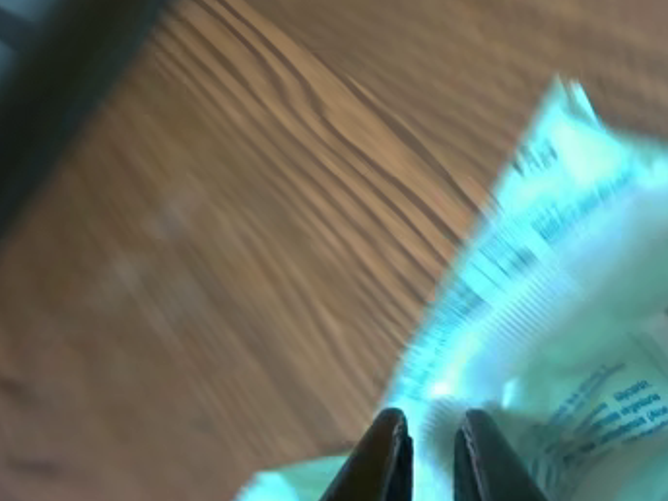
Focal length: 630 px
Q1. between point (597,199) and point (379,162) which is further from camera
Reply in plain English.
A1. Between point (597,199) and point (379,162), the more distant from the lens is point (379,162).

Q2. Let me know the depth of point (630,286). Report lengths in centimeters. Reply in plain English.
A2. Point (630,286) has a depth from the camera of 9.8 cm.

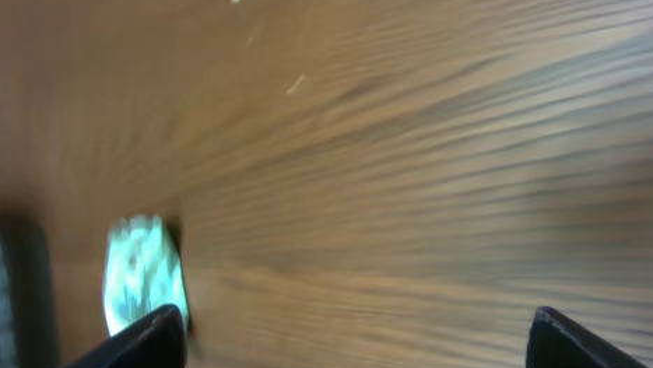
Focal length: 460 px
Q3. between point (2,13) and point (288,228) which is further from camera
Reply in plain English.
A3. Between point (2,13) and point (288,228), the more distant from the lens is point (2,13).

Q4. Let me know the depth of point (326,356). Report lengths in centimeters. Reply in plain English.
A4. Point (326,356) has a depth from the camera of 31.7 cm.

